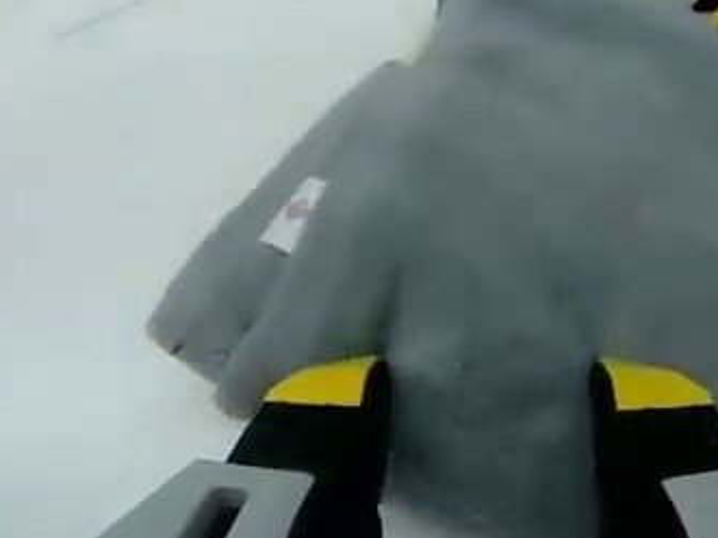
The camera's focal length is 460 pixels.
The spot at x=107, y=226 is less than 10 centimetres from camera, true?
nope

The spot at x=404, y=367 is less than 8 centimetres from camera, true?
nope

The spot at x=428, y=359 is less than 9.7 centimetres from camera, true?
nope

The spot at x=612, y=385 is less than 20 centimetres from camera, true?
yep

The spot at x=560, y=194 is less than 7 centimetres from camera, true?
nope

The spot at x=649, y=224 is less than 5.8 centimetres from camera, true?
nope

